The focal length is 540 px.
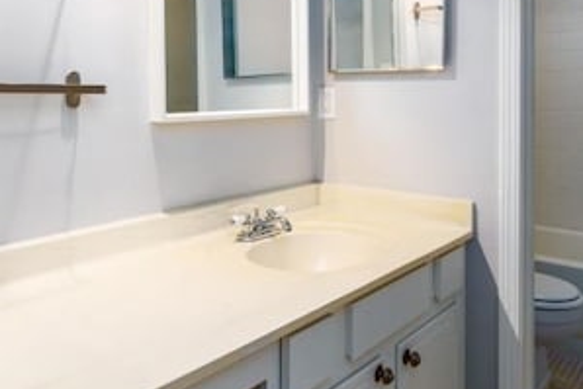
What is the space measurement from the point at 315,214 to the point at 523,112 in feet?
2.36

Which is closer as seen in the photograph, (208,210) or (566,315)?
(208,210)

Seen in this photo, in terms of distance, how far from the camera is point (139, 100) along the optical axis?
4.55ft

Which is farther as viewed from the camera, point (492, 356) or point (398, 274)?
point (492, 356)

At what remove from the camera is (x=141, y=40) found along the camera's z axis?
1359 millimetres

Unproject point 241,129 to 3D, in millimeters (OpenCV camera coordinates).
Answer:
(-166, -212, 1733)

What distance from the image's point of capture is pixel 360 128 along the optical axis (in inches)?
76.6

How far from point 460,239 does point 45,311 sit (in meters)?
1.15

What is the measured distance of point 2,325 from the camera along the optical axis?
973mm

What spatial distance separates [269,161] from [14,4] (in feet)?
3.21

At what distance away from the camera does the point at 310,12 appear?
1.93 meters

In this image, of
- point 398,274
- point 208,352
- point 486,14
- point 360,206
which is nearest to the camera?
point 208,352

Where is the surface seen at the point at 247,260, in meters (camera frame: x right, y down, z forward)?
(-0.12, 0.16, 1.42)

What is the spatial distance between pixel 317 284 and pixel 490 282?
77 cm

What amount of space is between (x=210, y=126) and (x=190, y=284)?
1.87 feet

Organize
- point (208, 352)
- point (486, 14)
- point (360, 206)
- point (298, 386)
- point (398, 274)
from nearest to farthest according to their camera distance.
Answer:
point (208, 352)
point (298, 386)
point (398, 274)
point (486, 14)
point (360, 206)

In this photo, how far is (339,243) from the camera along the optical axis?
1715mm

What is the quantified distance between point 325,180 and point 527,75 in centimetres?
77

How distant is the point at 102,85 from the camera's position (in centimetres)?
128

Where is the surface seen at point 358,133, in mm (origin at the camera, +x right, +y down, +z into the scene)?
(232, -224, 1954)

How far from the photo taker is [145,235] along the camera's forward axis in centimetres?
142

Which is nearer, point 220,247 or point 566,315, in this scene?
point 220,247

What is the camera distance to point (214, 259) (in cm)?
140
